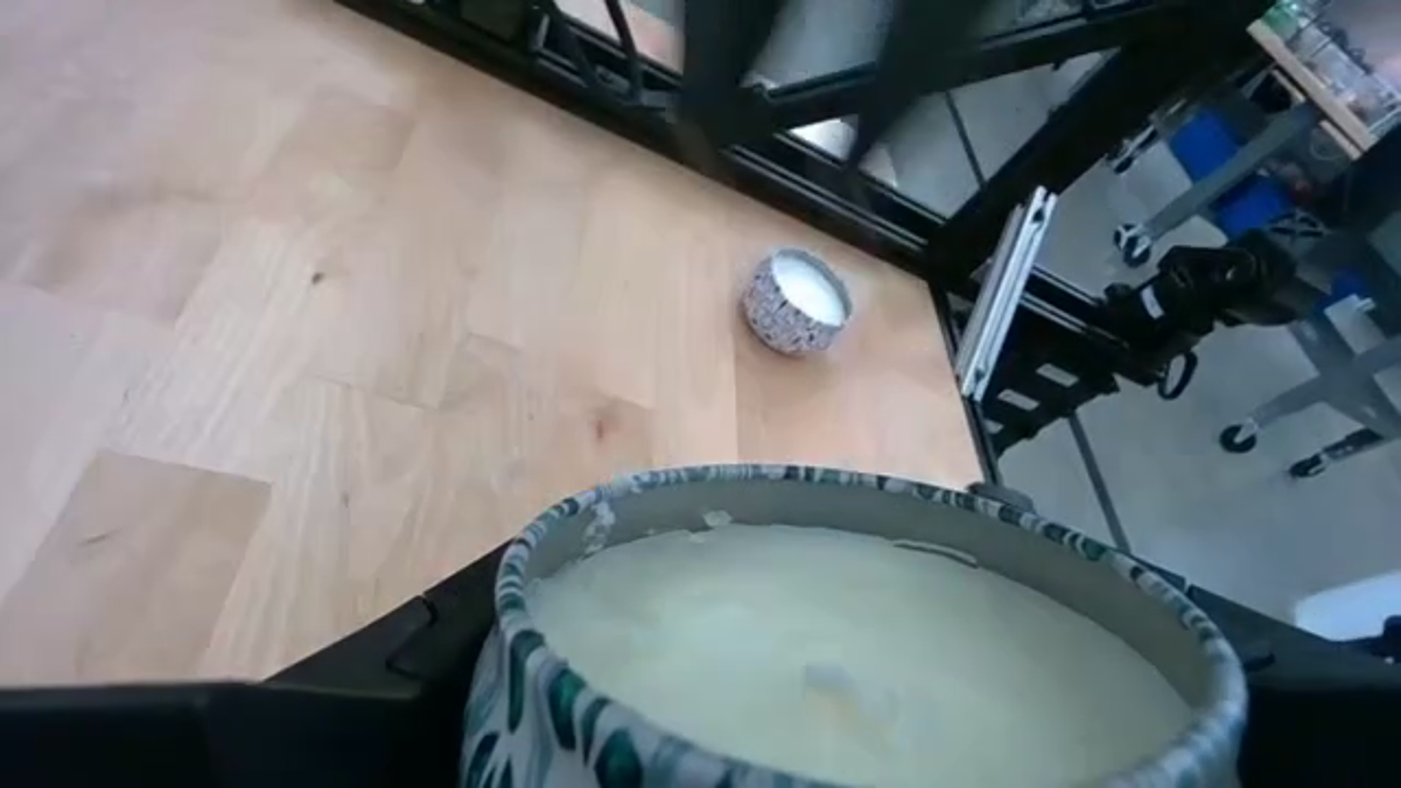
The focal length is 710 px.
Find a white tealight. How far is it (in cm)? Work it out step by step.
Pixel: (804, 285)
Opposite edges: (772, 264), (845, 313)
Apparent span = √((845 − 772)² + (313 − 264)²) = 88 px
Actual span ≈ 5.0 cm
Distance = focal length × actual span ÷ apparent span = 710 × 5.0 ÷ 88 = 40.3 cm
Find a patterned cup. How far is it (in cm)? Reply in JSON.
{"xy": [533, 721], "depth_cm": 6.0}
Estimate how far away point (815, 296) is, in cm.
40.1
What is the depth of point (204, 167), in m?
0.28
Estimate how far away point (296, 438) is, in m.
0.25
